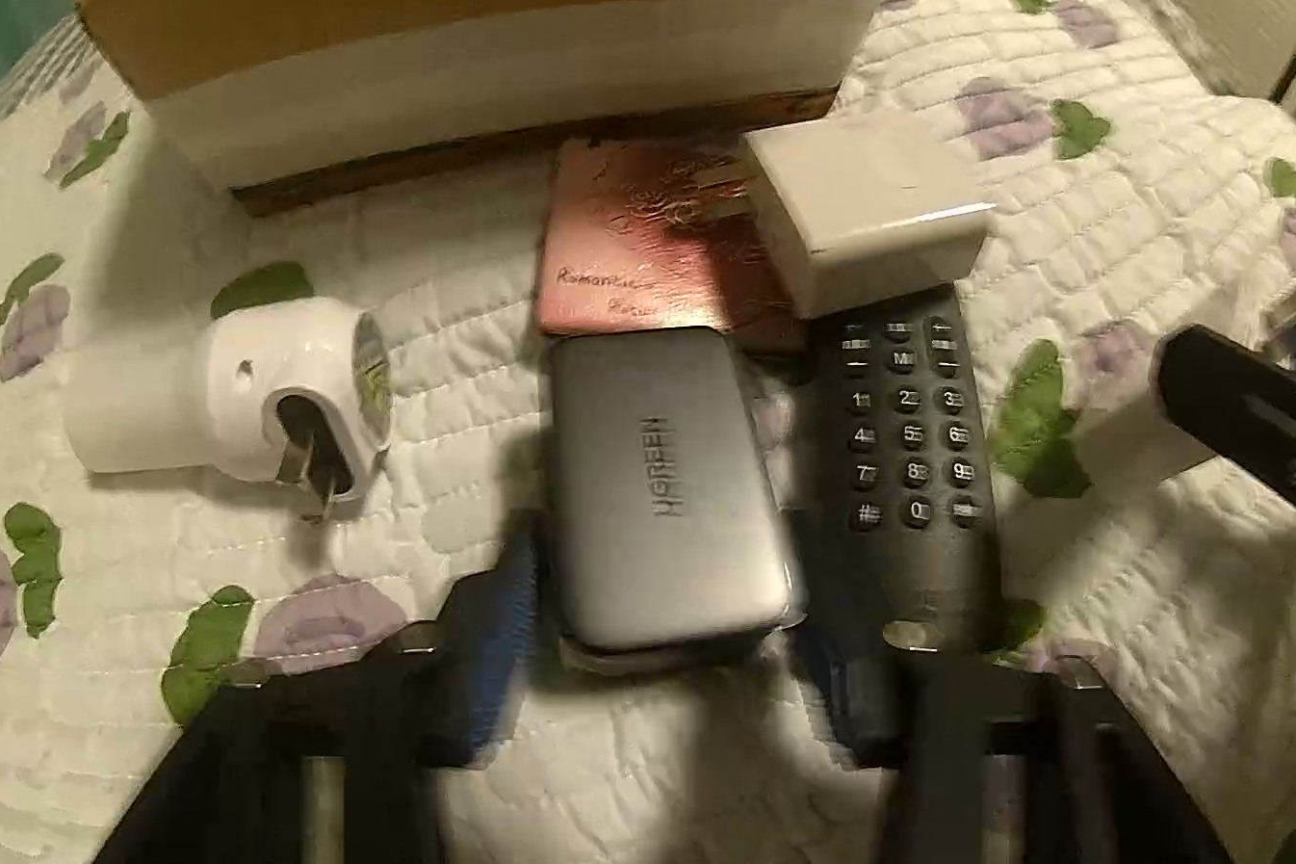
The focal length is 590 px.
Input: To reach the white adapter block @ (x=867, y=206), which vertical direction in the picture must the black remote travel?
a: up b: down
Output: a
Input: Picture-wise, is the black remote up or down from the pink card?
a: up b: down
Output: b
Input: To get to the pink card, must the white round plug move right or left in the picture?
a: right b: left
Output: a
